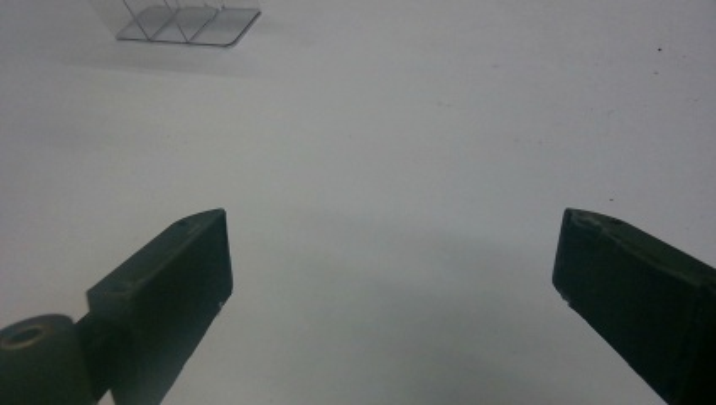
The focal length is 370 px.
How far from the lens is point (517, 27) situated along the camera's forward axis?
10.30 inches

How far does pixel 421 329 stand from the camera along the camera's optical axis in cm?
15.0

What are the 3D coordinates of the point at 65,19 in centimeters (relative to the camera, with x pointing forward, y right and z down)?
(38.4, -30.8, -19.3)

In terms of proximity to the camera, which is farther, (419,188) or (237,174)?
(237,174)

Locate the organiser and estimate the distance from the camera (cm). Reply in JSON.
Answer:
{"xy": [189, 21], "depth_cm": 32.8}

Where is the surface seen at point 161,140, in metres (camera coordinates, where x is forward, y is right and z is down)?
(0.241, -0.129, -0.040)

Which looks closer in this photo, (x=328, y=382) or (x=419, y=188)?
(x=328, y=382)

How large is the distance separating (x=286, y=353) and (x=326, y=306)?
0.025 meters

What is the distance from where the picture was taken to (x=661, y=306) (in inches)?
2.53

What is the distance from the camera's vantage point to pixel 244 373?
0.149 m

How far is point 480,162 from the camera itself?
196mm

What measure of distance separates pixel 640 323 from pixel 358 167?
152 millimetres

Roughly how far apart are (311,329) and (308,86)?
16.7 centimetres

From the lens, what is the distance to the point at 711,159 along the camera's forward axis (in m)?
0.179

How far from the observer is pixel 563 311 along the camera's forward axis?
14.7 cm

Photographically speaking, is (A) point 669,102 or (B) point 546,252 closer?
(B) point 546,252

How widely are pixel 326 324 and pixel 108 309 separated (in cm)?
10.8

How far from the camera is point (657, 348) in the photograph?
66 millimetres
